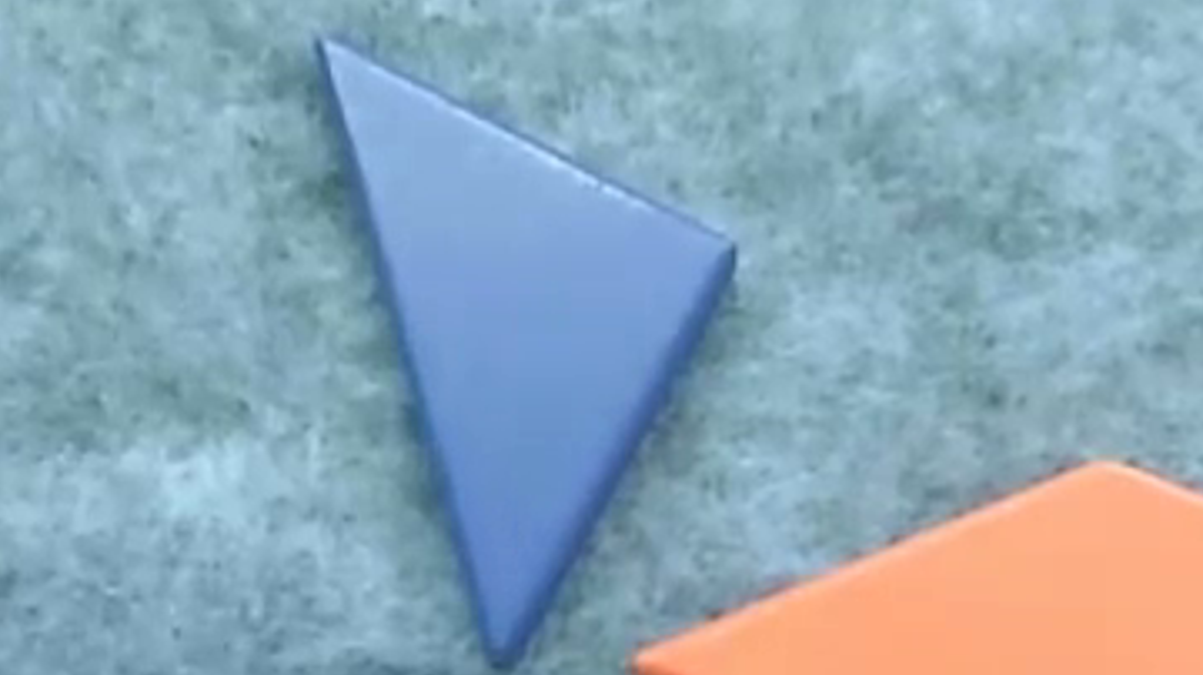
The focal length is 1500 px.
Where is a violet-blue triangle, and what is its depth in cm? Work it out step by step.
Pixel: (522, 332)
Edges: (401, 356), (732, 264)
Apparent size = sqrt((732 - 401)^2 + (356 - 264)^2) = 344 px
Actual size: about 3.3 cm
Depth = focal length * actual size / apparent size = 1500 * 3.3 / 344 = 14.4 cm
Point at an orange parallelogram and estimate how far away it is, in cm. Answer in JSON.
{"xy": [1040, 633], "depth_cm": 13.5}
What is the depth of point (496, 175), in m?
0.147
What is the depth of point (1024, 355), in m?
0.149
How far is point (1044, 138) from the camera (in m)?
0.153
